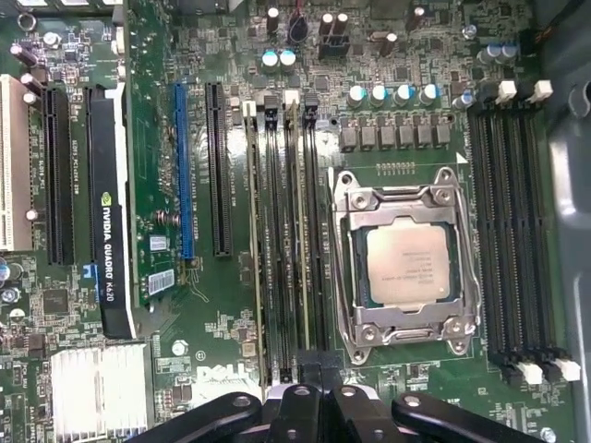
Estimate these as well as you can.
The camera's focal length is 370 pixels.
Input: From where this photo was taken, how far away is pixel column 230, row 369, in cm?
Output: 19.0
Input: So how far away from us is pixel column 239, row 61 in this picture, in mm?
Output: 198
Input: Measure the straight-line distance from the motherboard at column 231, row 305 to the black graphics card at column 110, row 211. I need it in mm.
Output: 88
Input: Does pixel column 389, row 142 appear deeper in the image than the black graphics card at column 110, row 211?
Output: Yep.
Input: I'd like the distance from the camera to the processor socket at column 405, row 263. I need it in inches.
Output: 7.5
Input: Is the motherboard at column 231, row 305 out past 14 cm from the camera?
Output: Yep.
